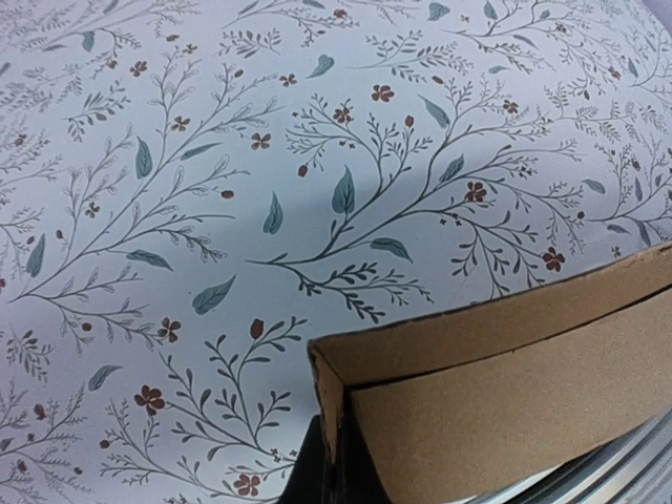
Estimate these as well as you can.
Input: How far does the camera sit from the surface at (296, 147)?
A. 226 millimeters
B. 379 millimeters
Output: A
Input: Give the 3D distance separating the surface at (554, 65) and the surface at (437, 483).
A. 344 millimeters
B. 199 millimeters
Output: A
Input: Estimate the camera's range to the surface at (437, 483).
A. 171 millimeters
B. 61 millimeters
C. 102 millimeters
Output: C
